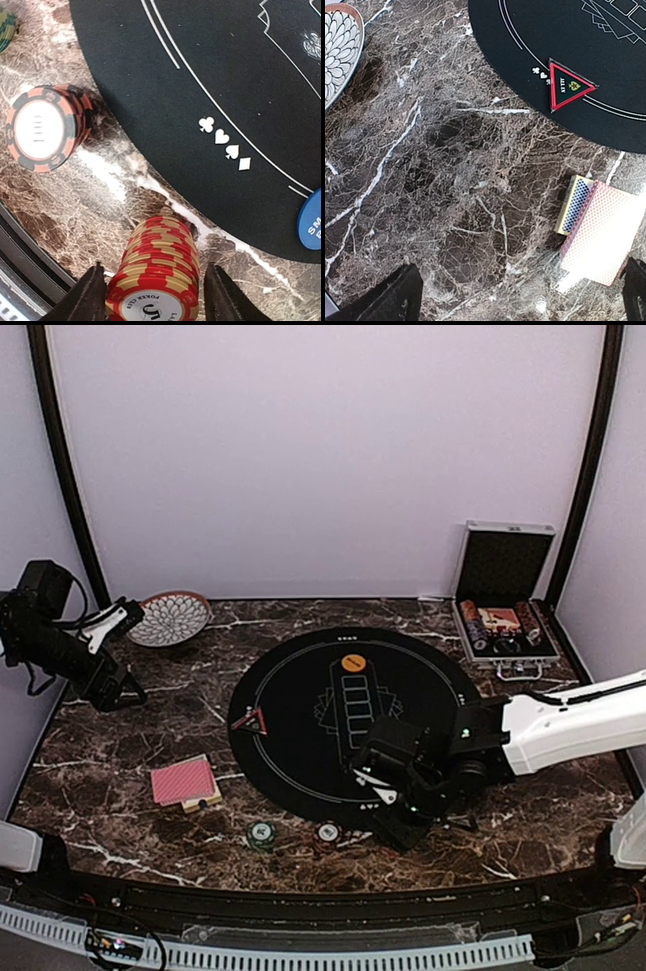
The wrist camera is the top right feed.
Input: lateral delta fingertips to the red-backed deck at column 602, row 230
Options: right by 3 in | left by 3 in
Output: right by 3 in
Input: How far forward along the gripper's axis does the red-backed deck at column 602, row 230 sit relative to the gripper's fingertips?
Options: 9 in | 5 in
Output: 5 in
